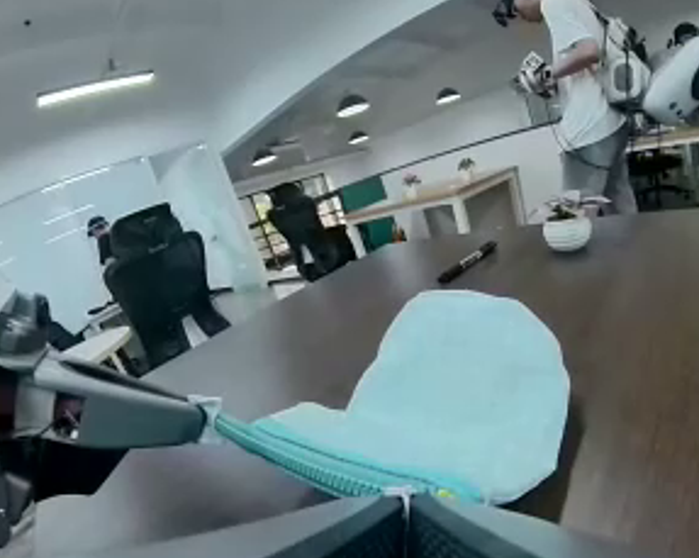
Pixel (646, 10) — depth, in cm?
298.3 centimetres from the camera.
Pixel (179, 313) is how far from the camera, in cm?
Somewhere near 172.3 centimetres.
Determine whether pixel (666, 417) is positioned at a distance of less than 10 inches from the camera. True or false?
True
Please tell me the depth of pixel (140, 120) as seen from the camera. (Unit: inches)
Looks like 175.7 inches.
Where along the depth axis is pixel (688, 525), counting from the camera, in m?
Maybe 0.086 metres.
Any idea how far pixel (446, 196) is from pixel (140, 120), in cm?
About 441.9 centimetres, straight-line.
